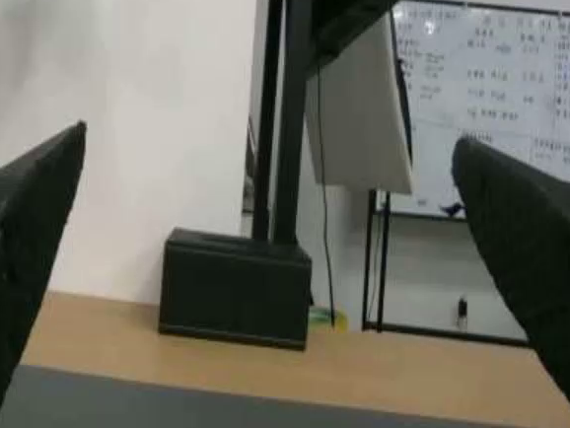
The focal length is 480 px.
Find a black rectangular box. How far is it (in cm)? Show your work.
Pixel: (232, 288)
Opposite edges: (163, 280), (309, 297)
Size in the image = sqrt((309 - 163)**2 + (297 - 280)**2) = 147 px
True size ~ 19.7 cm
Depth = focal length * true size / size in the image = 480 * 19.7 / 147 = 64.3 cm
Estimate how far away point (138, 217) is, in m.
0.771
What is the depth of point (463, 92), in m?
2.791
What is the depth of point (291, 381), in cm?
55.1
